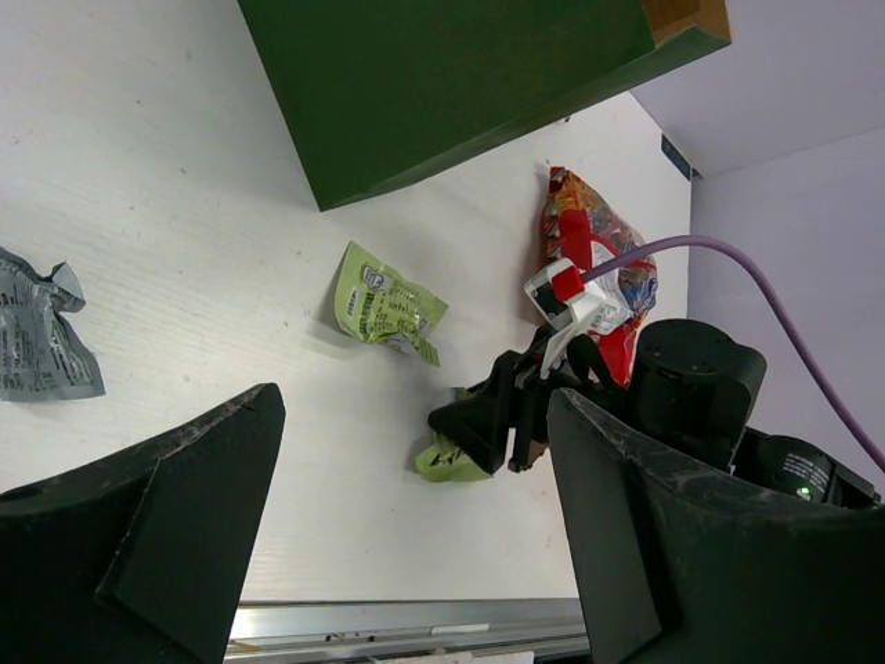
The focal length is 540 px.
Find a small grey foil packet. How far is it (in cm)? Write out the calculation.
Position in the image: (47, 365)
Edge pixels: (52, 273), (52, 400)
Apparent span = 400 − 273 = 127 px
True span ≈ 6.7 cm
Distance = focal length × true span / apparent span = 540 × 6.7 / 127 = 28.5 cm
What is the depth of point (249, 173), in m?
0.389
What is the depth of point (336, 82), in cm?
35.7
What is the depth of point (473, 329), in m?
0.532
